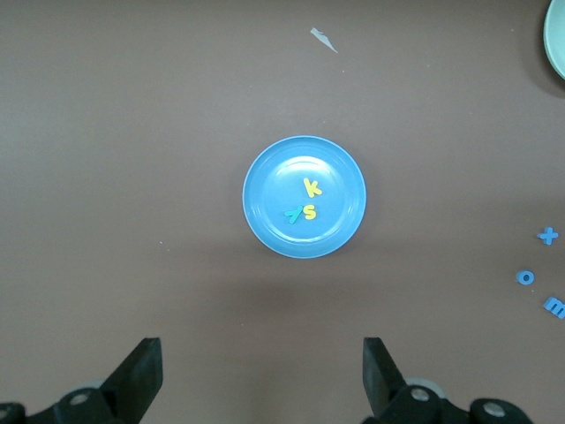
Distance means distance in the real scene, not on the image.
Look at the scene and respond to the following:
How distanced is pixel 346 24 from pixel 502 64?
25.8cm

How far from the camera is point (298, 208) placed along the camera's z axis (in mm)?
566

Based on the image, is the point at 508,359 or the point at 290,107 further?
the point at 508,359

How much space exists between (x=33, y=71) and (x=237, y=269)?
1.541ft

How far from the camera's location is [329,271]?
23.11 inches

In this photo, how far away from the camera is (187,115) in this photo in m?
0.561

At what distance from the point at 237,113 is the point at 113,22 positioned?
24.5 centimetres

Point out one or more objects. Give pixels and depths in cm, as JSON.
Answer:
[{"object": "blue plate", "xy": [268, 226], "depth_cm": 56.9}]

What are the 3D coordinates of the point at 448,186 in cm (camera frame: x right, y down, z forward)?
(27.0, -4.8, 56.6)

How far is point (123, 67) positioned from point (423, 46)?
486 mm

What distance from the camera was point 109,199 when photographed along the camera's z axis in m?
0.581

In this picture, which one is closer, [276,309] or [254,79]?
[254,79]

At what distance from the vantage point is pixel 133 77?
55.6 centimetres

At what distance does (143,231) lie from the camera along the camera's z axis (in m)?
0.586

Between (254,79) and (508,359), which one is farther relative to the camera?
(508,359)

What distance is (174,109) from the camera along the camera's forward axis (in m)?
0.560

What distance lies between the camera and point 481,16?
0.535m

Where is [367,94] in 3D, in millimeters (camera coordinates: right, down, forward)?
(133, -195, 551)
